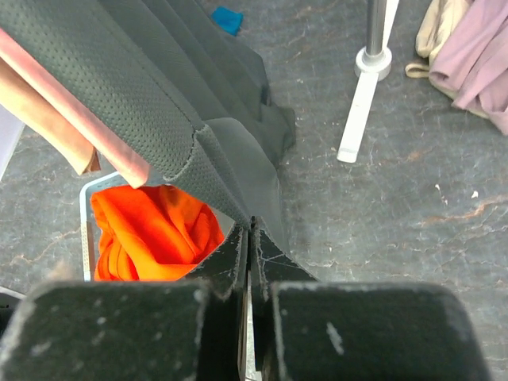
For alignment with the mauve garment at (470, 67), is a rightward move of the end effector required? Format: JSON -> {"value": true}
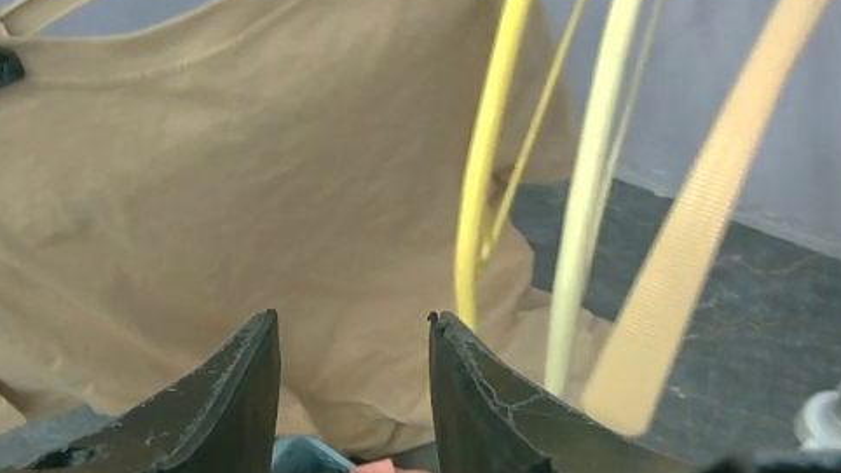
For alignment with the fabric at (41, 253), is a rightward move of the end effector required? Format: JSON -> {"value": false}
